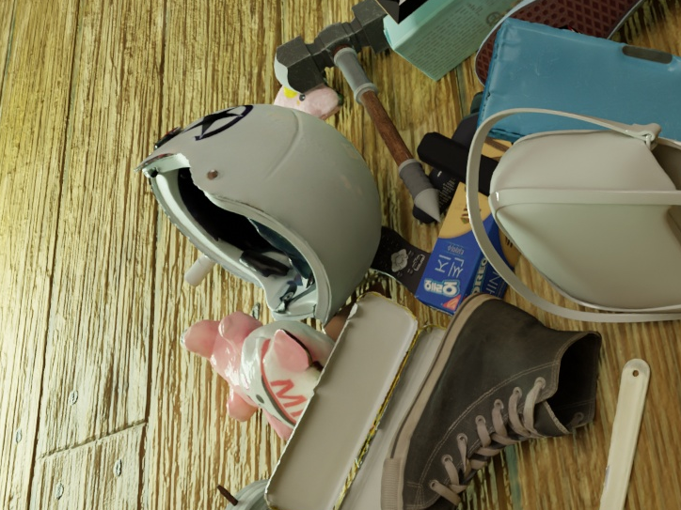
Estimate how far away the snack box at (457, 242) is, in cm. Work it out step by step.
Edge pixels: (487, 197), (442, 312)
Physical span: about 11.3 cm
Span in pixels = sqrt((487 - 442)^2 + (312 - 197)^2) = 123 px
Focal length: about 860 px
Depth = focal length * physical span / span in pixels = 860 * 11.3 / 123 = 79.0 cm
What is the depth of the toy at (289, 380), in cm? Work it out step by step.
Edge pixels: (183, 336), (339, 336)
Physical span: about 15.5 cm
Span in pixels = 339 - 183 = 156 px
Depth = focal length * physical span / span in pixels = 860 * 15.5 / 156 = 85.4 cm
